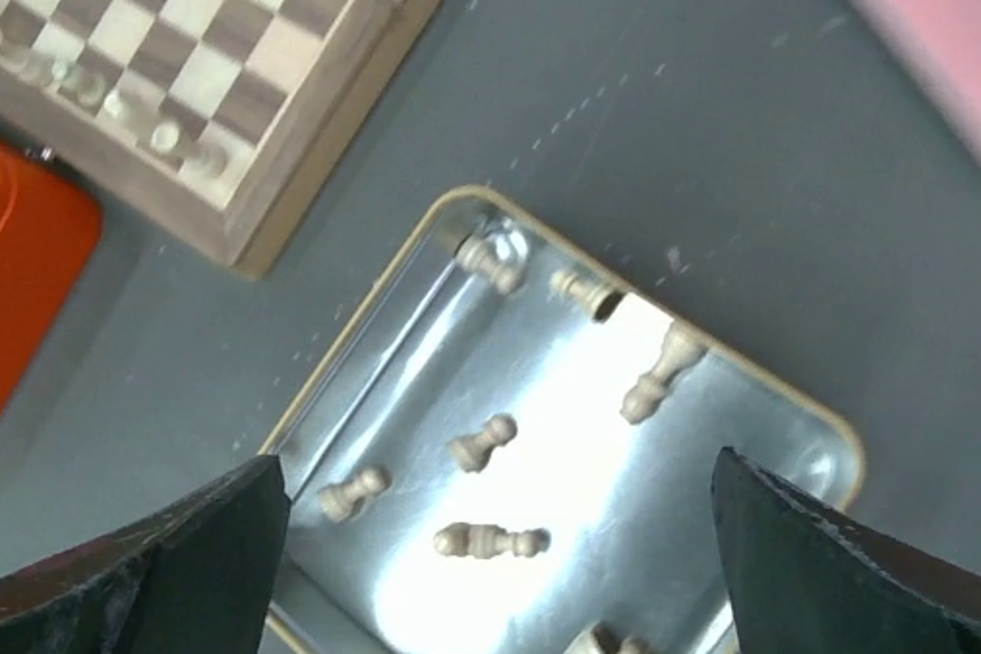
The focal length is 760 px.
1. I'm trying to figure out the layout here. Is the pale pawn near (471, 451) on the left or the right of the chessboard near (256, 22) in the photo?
right
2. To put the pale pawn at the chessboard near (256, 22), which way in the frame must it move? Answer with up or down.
up
